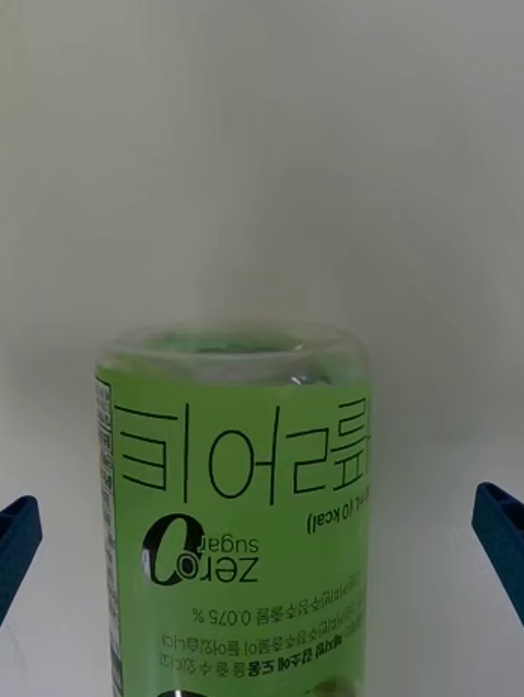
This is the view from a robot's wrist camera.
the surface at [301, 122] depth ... 157 mm
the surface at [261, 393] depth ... 110 mm
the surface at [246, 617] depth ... 117 mm
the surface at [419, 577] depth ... 170 mm
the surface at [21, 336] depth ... 185 mm
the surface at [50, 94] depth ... 171 mm
